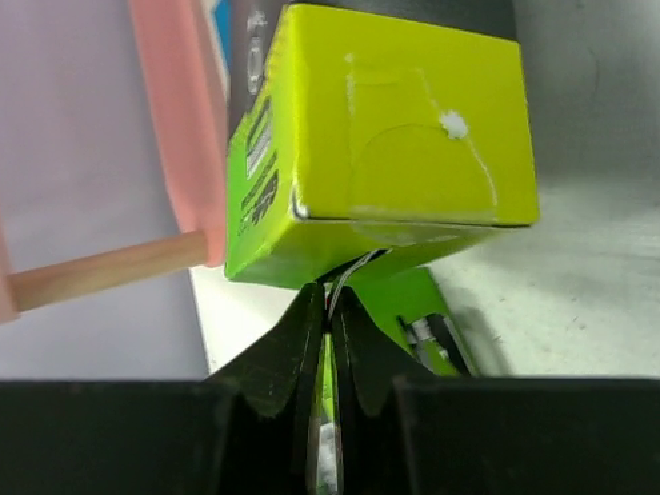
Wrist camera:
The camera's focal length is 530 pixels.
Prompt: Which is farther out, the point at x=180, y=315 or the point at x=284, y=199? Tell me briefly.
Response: The point at x=180, y=315 is further.

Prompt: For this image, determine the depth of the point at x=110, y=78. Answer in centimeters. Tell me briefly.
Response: Close to 61.5cm.

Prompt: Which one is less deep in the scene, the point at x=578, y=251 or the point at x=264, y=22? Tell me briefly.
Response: The point at x=264, y=22 is in front.

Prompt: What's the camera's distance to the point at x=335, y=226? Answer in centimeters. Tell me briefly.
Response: That's 10.4cm.

